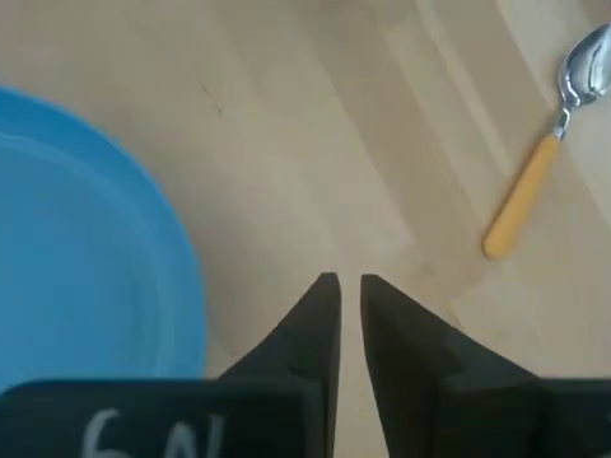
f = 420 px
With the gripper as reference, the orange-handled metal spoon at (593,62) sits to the right.
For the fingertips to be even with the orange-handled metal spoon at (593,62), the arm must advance 22.0 cm.
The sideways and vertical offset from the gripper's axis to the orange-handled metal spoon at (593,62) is 18.3 cm right and 6.4 cm up.
